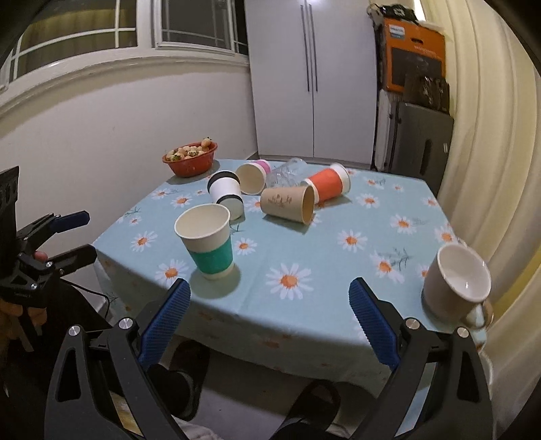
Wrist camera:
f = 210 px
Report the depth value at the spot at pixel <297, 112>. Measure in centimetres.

149.9 cm.

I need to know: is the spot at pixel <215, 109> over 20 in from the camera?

Yes.

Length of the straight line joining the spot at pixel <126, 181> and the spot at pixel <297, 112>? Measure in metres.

1.360 m.

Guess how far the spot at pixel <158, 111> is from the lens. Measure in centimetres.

75.7 cm.

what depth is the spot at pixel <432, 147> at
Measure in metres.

0.848 m.

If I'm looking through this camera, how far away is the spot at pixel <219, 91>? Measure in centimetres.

114.9 cm.

